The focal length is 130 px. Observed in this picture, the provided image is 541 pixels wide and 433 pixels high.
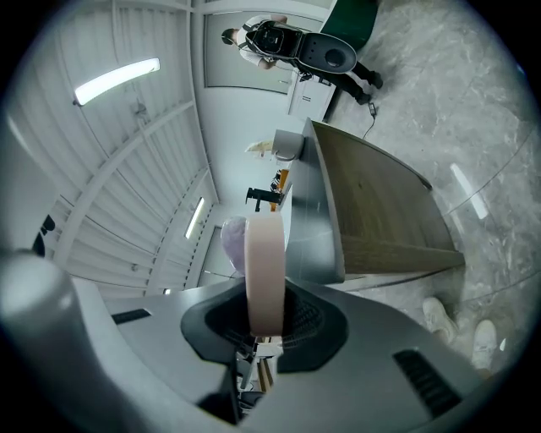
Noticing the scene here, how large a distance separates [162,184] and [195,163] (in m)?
1.356

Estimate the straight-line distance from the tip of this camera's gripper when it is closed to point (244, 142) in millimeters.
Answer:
3459

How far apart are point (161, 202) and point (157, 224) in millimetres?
521

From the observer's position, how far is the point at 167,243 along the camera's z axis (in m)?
2.597

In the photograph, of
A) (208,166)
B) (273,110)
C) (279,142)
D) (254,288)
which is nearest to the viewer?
(254,288)

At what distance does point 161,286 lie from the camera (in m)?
2.546

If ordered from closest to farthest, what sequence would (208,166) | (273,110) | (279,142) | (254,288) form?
(254,288) → (279,142) → (273,110) → (208,166)

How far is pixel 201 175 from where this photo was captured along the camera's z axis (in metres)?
3.724

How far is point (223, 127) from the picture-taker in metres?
2.606

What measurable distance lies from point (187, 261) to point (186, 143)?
3896 mm

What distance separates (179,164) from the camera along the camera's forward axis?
2.796 meters

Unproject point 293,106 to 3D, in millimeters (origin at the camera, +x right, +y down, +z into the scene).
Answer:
(397, -1838, 1747)

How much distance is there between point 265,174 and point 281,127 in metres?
1.489

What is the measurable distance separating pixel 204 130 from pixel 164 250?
10.281 ft

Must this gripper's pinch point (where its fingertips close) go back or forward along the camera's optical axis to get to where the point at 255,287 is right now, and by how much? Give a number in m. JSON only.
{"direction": "back", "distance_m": 0.025}

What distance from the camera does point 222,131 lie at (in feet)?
8.840

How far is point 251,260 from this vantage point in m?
0.084

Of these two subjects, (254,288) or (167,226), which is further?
(167,226)

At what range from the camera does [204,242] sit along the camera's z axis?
14.231 feet

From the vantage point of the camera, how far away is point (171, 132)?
2.079 meters

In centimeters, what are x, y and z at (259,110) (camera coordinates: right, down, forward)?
(-22.1, -224.1, 227.4)

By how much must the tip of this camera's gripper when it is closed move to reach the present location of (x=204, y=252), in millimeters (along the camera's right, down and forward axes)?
(-2371, 1302, 4078)

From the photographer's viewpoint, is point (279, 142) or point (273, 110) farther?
point (273, 110)

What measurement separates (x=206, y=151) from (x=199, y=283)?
4.289 m

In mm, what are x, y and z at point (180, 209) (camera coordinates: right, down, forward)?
(-2529, -156, 3154)

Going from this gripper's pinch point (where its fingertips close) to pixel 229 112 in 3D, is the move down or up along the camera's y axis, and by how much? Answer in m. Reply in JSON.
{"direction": "up", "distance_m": 2.325}

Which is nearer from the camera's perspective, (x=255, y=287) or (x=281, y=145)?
(x=255, y=287)
